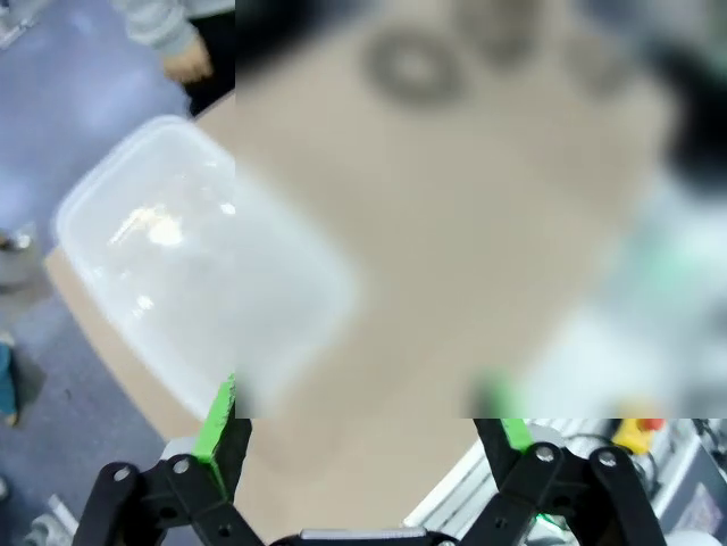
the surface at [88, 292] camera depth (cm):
47.7
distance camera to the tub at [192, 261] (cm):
49.9
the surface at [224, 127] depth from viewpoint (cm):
56.4
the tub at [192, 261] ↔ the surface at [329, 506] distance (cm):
34.9
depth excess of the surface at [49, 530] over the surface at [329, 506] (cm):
54.2
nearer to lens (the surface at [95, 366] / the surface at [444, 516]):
surface at [444, 516]
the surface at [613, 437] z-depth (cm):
60.3
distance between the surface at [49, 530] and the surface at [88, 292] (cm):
128.3
